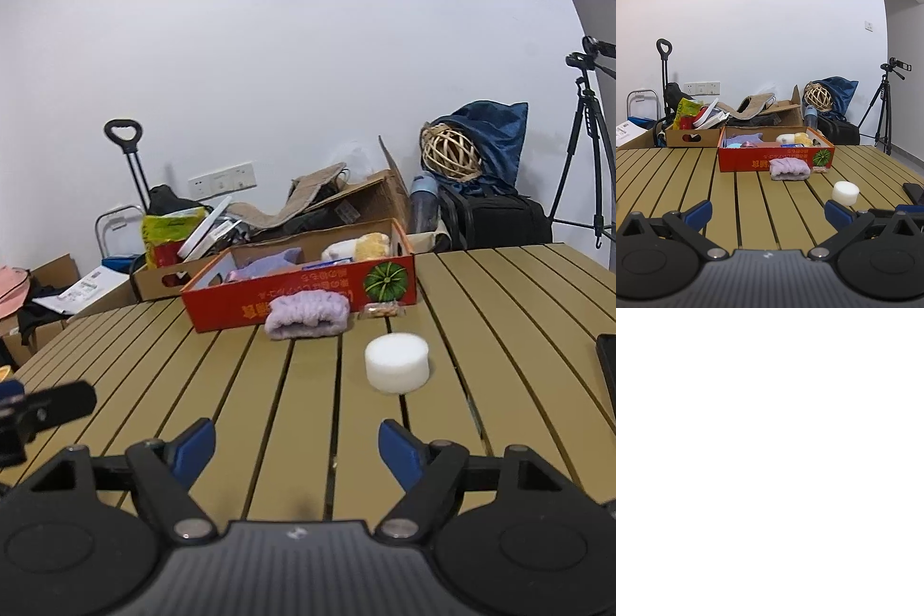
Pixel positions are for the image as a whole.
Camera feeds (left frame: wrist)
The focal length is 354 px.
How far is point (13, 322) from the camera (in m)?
1.035
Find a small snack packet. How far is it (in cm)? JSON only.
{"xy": [381, 311], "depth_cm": 43.8}
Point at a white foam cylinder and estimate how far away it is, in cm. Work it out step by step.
Pixel: (398, 363)
Opposite edges: (364, 364), (430, 364)
Span in the image = 430 - 364 = 66 px
Physical span ~ 6.1 cm
Depth = focal length * physical span / span in the image = 354 * 6.1 / 66 = 32.7 cm
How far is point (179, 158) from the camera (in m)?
1.141
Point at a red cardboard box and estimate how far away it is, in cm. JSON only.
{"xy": [230, 306], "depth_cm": 49.1}
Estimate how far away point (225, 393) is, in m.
0.375
